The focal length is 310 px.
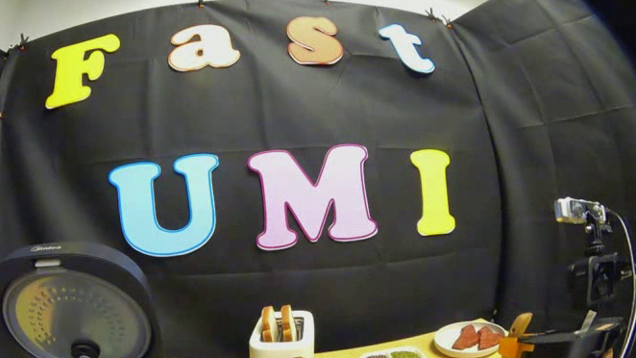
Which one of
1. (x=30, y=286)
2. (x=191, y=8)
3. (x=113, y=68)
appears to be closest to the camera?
(x=30, y=286)

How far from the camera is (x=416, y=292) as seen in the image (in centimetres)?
84.9

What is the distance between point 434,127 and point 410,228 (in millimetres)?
381

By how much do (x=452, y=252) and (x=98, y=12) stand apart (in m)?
1.696

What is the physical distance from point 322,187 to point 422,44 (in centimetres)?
76.5

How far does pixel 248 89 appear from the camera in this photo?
0.921 meters

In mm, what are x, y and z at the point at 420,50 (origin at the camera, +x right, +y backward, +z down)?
(428, -1040, -546)

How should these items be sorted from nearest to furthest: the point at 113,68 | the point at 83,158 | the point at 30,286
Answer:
the point at 30,286
the point at 83,158
the point at 113,68

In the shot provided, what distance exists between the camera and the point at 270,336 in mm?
526

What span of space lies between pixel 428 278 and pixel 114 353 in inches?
33.17

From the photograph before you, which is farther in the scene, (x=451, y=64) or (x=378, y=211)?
(x=451, y=64)

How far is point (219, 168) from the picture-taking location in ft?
2.786

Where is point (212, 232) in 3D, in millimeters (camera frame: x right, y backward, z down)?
(-291, -808, 169)

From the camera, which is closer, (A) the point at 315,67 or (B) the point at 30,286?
(B) the point at 30,286

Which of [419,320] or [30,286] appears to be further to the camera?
[419,320]

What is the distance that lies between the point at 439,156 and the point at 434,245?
1.012ft

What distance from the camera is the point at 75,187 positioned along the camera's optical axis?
0.723 metres

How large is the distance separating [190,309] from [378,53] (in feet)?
3.711

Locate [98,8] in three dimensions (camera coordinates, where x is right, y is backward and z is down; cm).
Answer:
(-84.9, -92.0, -93.5)

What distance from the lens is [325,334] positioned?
0.805m

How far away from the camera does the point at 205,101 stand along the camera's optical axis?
887 mm

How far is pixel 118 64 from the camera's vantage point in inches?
32.75

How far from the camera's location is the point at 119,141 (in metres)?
0.785
